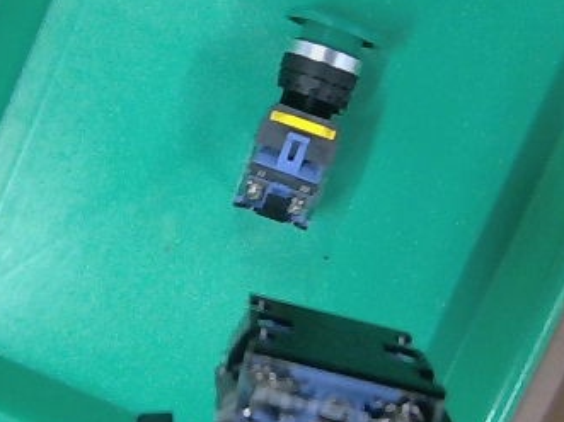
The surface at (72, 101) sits 31 cm from the camera.
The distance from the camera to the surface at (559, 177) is 32 cm.
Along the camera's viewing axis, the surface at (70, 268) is 32 cm out.
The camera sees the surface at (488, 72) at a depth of 32 cm.
